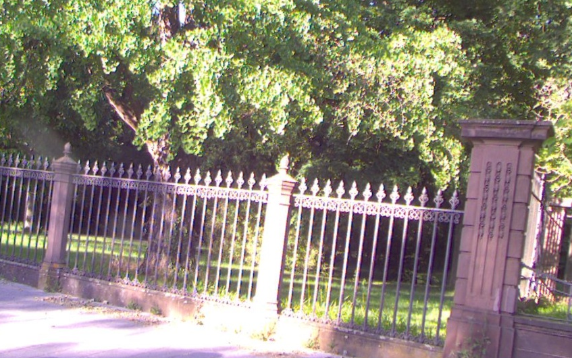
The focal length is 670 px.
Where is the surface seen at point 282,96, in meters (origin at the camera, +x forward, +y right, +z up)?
(9.29, -0.08, 1.08)

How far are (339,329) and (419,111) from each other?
14.3 ft

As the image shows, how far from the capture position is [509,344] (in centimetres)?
713

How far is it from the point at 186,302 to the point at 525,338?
4162 mm

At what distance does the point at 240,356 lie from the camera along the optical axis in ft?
23.7

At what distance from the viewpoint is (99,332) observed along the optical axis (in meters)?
7.52

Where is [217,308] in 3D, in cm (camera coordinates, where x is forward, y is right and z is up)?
(864, -91, -164)

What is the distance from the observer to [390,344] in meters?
7.69

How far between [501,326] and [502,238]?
0.88 m

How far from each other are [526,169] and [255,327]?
3529 mm

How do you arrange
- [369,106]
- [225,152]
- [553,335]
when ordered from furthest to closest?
[225,152], [369,106], [553,335]

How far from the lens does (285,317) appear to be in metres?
8.26

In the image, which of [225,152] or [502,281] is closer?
[502,281]

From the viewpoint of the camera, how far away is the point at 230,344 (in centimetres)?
776

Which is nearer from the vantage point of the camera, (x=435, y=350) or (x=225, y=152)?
(x=435, y=350)

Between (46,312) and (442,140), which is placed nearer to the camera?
(46,312)

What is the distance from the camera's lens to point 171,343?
747 centimetres

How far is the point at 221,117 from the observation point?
8938 mm

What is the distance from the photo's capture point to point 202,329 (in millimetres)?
8392

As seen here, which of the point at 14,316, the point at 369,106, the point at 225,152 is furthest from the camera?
the point at 225,152

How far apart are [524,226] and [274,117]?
3242 mm

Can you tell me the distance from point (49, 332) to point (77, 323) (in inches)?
26.1

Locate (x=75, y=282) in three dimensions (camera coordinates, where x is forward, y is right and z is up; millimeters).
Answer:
(9629, -3159, -1477)
